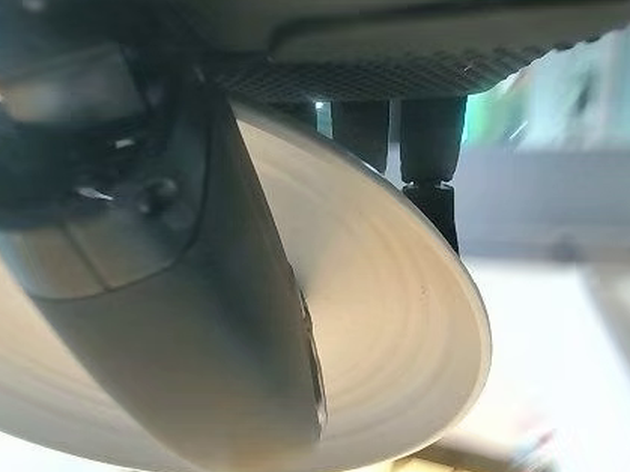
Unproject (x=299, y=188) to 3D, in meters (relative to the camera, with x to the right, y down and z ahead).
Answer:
(-0.003, -0.010, 0.102)

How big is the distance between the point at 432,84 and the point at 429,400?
0.328 feet

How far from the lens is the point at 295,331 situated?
0.274ft

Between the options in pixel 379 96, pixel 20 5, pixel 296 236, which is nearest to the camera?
pixel 20 5

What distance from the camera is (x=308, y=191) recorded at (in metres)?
0.102

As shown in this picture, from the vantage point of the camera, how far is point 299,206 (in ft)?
0.348

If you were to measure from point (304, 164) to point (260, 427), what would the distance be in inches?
2.21

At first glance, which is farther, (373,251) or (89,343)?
(373,251)

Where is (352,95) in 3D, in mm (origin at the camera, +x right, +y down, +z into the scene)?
(6, -23, 76)

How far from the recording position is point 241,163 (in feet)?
0.212

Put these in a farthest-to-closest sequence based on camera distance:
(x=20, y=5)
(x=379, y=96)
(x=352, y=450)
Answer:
1. (x=352, y=450)
2. (x=379, y=96)
3. (x=20, y=5)

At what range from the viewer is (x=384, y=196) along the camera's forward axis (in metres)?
0.100

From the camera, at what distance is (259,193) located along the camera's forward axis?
6.9cm

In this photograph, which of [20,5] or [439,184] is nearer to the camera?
[20,5]

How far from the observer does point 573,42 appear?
2.55 inches

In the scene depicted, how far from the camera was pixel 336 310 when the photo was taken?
5.27 inches

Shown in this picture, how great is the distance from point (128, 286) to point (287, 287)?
0.027 metres

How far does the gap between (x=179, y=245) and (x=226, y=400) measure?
3.7 centimetres

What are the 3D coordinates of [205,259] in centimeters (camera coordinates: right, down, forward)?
(-1.5, 0.3, 6.2)

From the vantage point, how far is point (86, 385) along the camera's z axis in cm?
17.7

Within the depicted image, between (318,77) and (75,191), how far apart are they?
0.120 ft
